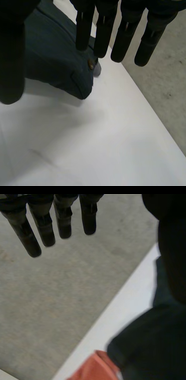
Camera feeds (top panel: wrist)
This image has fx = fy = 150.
Q: Along the optical axis, what's the offset from the surface at (124, 178) to the surface at (179, 146)? Give it in centimetres. Return JSON.
A: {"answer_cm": 30.4}
Q: depth of the surface at (106, 100) relative to the surface at (52, 107), how much more
Give it in centimetres. Return JSON.
A: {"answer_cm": 13.2}
Q: Check which of the surface at (93, 90) and the surface at (64, 96) is farther from the camera. Return JSON.
A: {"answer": "surface at (93, 90)"}
Q: What depth would a depth sensor at the camera report for the surface at (135, 85)? Give it in centimetres. Return JSON.
A: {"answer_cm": 61.2}
Q: If you stretched a string from the surface at (93, 90) straight to the surface at (135, 85), how long would it be? Give it in centimetres. Return JSON.
A: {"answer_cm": 31.9}
